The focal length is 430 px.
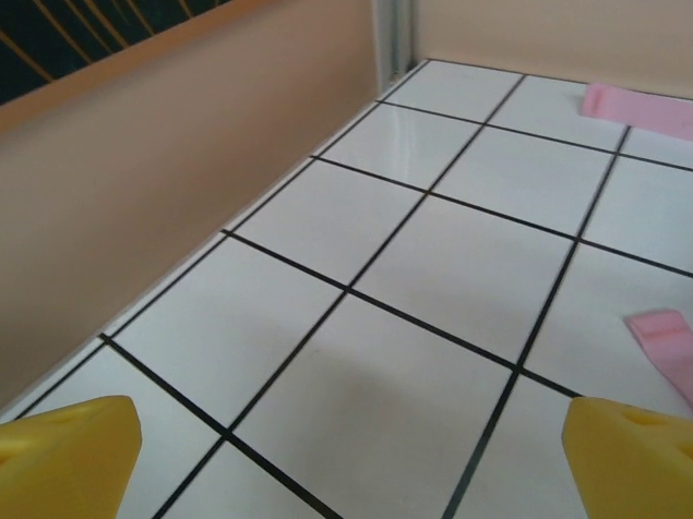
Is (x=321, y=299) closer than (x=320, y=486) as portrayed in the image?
No

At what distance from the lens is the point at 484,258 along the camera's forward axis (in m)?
0.26

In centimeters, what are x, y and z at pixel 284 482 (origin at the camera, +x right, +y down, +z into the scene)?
(-2.6, 9.4, 18.1)

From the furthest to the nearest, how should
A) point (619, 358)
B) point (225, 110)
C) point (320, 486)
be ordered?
point (225, 110) > point (619, 358) > point (320, 486)

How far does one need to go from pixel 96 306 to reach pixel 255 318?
12.2cm

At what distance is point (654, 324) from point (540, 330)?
5.5 cm

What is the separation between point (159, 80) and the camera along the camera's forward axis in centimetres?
27.3

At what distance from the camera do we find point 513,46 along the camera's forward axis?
0.42 m

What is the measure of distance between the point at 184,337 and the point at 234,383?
4.5cm

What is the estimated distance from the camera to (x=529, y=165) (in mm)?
312

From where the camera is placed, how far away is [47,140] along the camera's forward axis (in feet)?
0.76

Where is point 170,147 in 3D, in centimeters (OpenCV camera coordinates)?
(-11.9, -7.5, 29.0)

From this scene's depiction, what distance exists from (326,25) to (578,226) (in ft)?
0.90

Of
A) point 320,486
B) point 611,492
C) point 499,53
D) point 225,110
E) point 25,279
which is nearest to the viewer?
point 611,492

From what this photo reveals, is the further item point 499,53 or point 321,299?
point 499,53

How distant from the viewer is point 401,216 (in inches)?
11.41

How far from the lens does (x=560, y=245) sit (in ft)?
0.84

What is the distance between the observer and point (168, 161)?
0.29 metres

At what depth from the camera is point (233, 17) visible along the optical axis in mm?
305

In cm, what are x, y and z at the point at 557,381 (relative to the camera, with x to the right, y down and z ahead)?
(9.8, 5.6, 19.9)

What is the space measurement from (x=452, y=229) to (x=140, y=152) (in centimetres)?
20.5

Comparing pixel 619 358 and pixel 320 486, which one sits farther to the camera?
pixel 619 358

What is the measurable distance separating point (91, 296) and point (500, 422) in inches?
9.98
